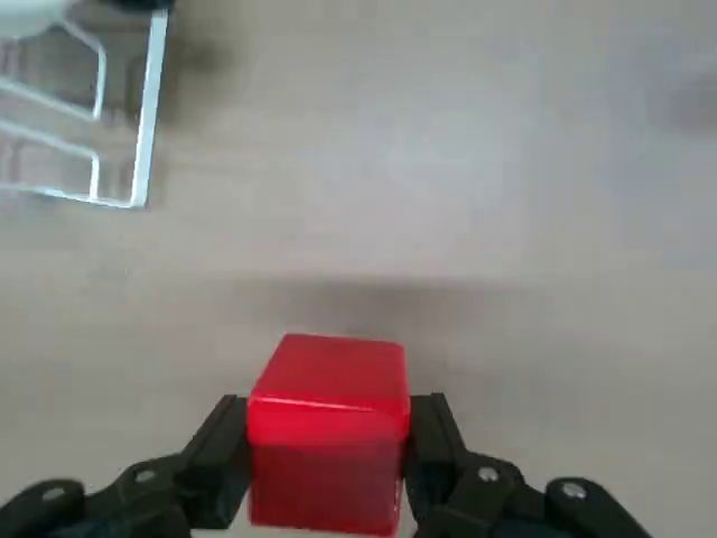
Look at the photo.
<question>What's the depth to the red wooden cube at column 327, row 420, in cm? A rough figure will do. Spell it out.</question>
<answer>Twelve centimetres.</answer>
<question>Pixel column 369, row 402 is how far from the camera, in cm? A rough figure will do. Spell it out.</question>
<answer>Twelve centimetres.</answer>
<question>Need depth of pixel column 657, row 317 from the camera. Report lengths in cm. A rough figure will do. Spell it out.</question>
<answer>Twenty-six centimetres.</answer>
